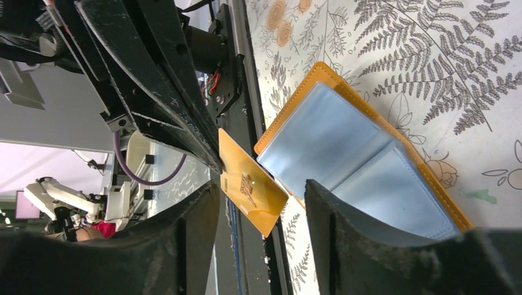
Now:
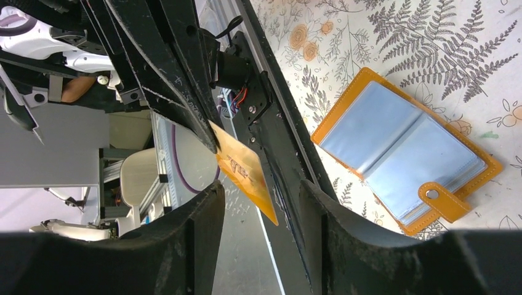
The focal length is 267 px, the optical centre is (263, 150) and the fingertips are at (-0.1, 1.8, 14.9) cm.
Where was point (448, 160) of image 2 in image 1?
[412, 221]
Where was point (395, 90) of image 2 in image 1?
[353, 99]
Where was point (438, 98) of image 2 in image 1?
[419, 120]
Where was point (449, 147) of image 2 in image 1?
[417, 201]
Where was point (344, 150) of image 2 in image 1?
[286, 172]
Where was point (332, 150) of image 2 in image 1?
[273, 169]
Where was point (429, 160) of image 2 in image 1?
[387, 213]
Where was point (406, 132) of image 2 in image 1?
[365, 164]
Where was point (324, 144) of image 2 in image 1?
[263, 159]
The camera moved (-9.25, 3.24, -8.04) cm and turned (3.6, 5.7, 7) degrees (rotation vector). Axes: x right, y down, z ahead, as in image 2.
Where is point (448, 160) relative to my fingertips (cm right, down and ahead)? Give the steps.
Same point in image 1: (412, 221)
Lens distortion: small
Corrected for the turn = (412, 221) rotated by (-3.6, -5.7, -7) degrees = (389, 219)
Shift in x = 389 - 448 = -59 px
Pixels from centre = 389 - 263 = 126 px
Depth = (focal length * move right - pixels from centre * move ahead) / shift = (267 * (-9.25) - 126 * (-8.04)) / (-59) = (-2469.75 - (-1013.04)) / (-59) = -1456.71 / (-59) = 24.7 cm
Right of the camera ≈ 17.3 cm
Down from the camera ≈ 0.9 cm
From the fingertips = (right, down, depth) - fingertips = (17.3, 0.9, 24.7) - (-0.1, 1.8, 14.9) = (17.4, -0.9, 9.8) cm
If I closed now, would that point be between the fingertips? no
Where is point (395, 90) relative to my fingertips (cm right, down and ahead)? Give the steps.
Same point in image 1: (353, 99)
Lens distortion: small
Corrected for the turn = (353, 99) rotated by (-3.6, -5.7, -7) degrees = (318, 109)
Shift in x = 318 - 395 = -77 px
Pixels from centre = 318 - 263 = 55 px
Depth = (focal length * move right - pixels from centre * move ahead) / shift = (267 * (-9.25) - 55 * (-8.04)) / (-77) = (-2469.75 - (-442.2)) / (-77) = -2027.55 / (-77) = 26.3 cm
Right of the camera ≈ 13.2 cm
Down from the camera ≈ -6.1 cm
From the fingertips = (right, down, depth) - fingertips = (13.2, -6.1, 26.3) - (-0.1, 1.8, 14.9) = (13.3, -7.9, 11.4) cm
If I closed now, would that point be between the fingertips? no
